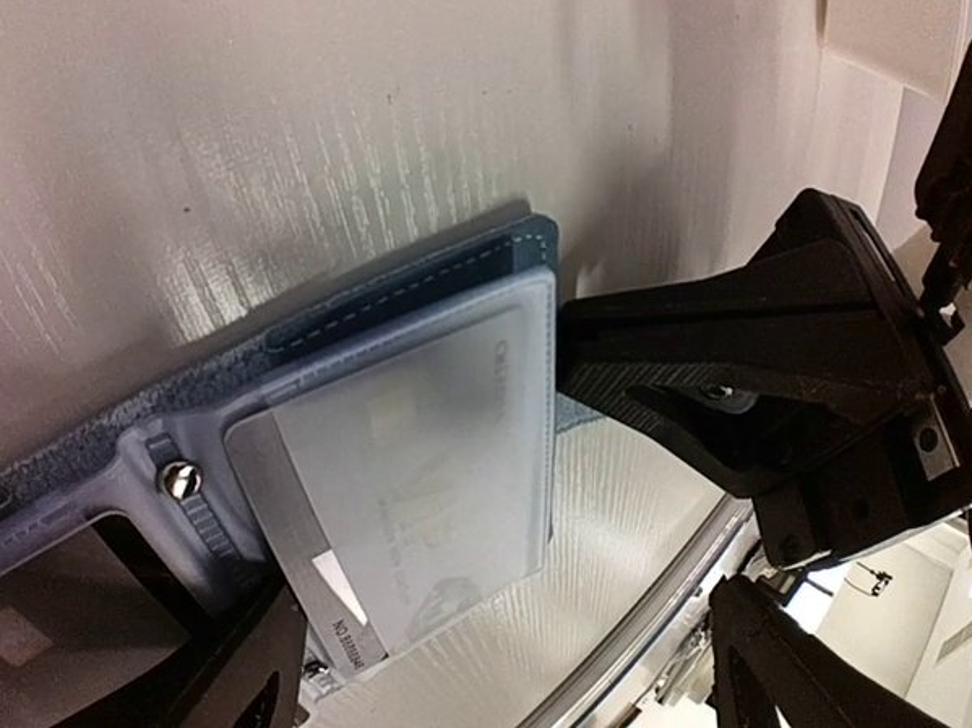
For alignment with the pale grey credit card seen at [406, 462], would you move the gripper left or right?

left

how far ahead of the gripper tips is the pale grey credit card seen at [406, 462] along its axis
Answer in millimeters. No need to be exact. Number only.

16

